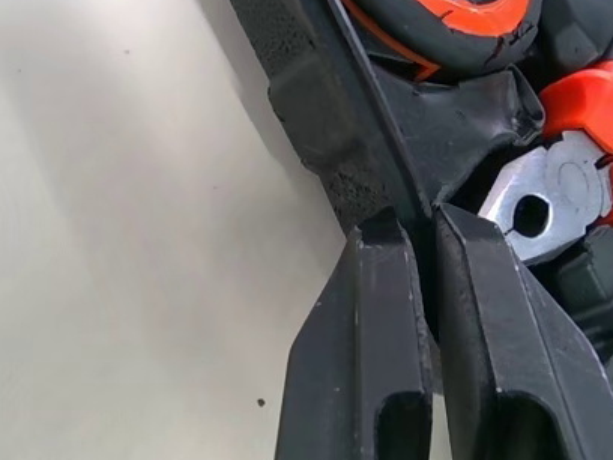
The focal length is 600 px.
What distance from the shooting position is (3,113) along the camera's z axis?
101mm

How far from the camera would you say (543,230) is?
11.2 cm

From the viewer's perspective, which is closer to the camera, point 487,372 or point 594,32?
point 487,372

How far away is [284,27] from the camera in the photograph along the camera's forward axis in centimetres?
10.0

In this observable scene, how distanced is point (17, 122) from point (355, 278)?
65 millimetres

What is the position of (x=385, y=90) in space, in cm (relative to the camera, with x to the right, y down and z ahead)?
(1.3, -2.4, 9.9)

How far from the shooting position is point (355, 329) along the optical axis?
0.068m

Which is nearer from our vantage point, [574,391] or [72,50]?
[574,391]

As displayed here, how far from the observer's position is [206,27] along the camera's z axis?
0.392 ft

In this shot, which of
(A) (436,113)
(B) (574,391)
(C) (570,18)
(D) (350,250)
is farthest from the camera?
(C) (570,18)

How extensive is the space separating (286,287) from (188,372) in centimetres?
2.3

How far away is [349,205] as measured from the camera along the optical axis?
10.8 cm

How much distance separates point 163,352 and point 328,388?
50 mm

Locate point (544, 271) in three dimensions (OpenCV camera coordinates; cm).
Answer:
(4.8, 0.9, 11.6)

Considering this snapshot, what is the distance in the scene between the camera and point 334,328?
0.229 ft

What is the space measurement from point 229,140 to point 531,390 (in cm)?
7.7

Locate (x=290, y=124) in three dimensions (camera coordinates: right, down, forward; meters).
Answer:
(-0.003, -0.019, 0.108)

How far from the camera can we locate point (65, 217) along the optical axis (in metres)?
0.103

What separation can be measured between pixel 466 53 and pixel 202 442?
0.083m

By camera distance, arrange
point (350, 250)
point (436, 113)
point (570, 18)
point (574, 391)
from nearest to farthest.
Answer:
point (574, 391)
point (350, 250)
point (436, 113)
point (570, 18)

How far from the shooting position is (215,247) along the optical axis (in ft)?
0.369

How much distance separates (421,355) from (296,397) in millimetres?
14

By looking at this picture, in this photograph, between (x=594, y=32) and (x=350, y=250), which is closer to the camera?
(x=350, y=250)
